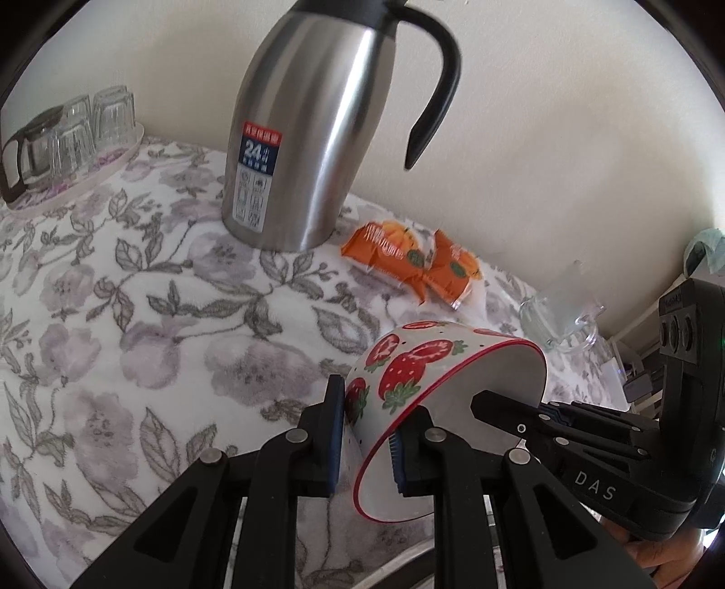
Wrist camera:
Which of the spot at x=367, y=221 and the spot at x=234, y=322 is the camera farther from?
spot at x=367, y=221
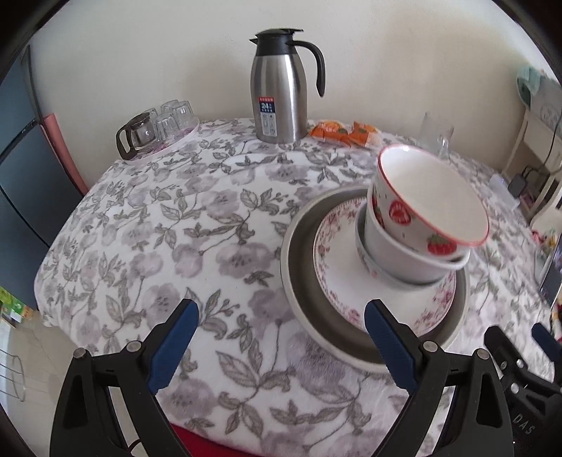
Which of the spot at x=258, y=77 and the spot at x=121, y=147 is the camera farther from?
spot at x=121, y=147
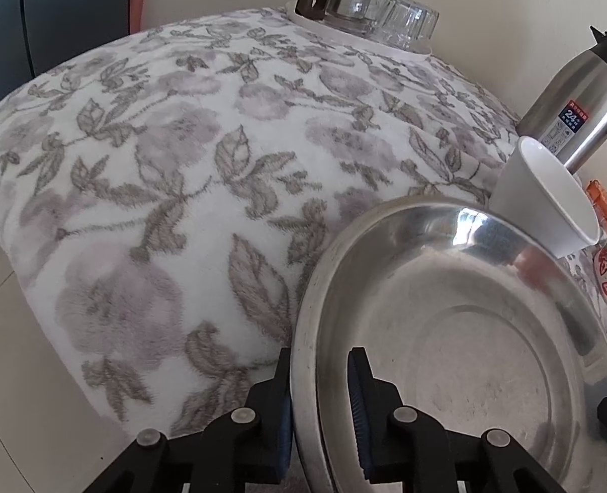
Which of the spot at x=188, y=365 and the spot at x=134, y=152 is the camera farther from?
spot at x=134, y=152
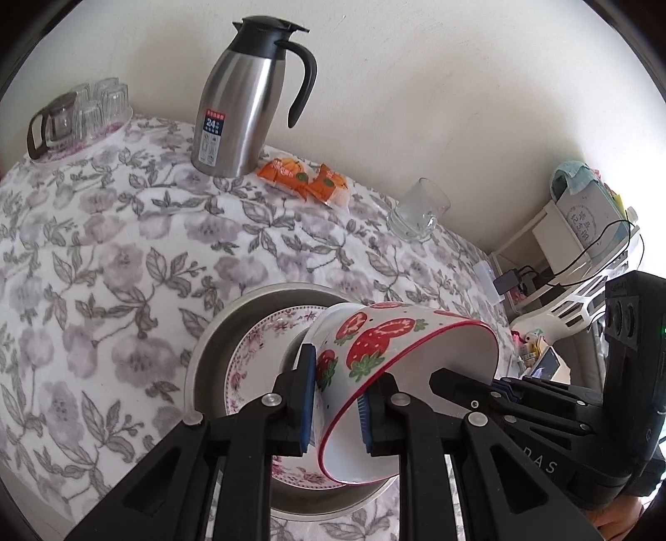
Which of the spot at x=413, y=84 and the spot at x=312, y=457 is the camera farther from?
spot at x=413, y=84
